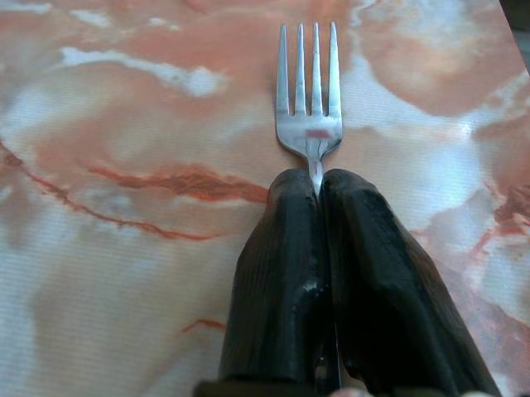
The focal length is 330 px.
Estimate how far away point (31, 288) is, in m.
0.09
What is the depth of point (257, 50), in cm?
14.3
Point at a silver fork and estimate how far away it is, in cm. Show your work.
Pixel: (308, 124)
Endpoints: (275, 111), (340, 108)
Apparent size = √((340 − 275)² + (111 − 108)²) = 65 px
Real size ≈ 2.5 cm
Depth = focal length × real size / apparent size = 330 × 2.5 / 65 = 12.7 cm
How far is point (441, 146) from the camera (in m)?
0.12
